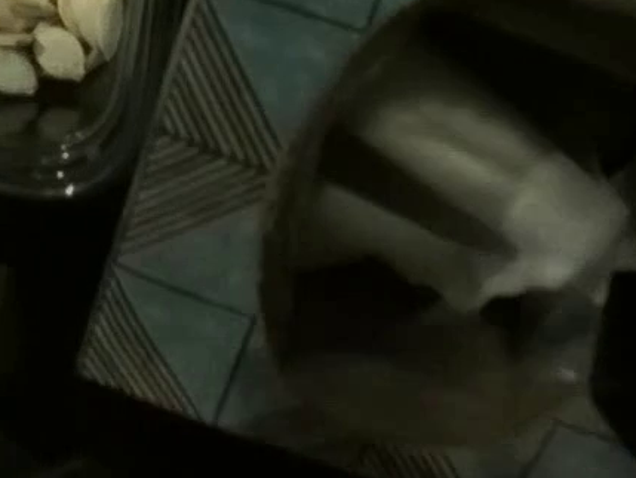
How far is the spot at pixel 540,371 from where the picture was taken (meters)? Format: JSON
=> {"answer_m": 0.214}
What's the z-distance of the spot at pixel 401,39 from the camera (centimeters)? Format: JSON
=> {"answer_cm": 19.0}
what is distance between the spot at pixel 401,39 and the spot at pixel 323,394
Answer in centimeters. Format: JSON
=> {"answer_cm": 6.9}
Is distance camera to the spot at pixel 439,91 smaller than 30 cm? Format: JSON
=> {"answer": true}
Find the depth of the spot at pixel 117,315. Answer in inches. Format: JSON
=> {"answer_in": 8.0}
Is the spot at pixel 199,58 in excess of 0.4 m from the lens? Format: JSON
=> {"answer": false}
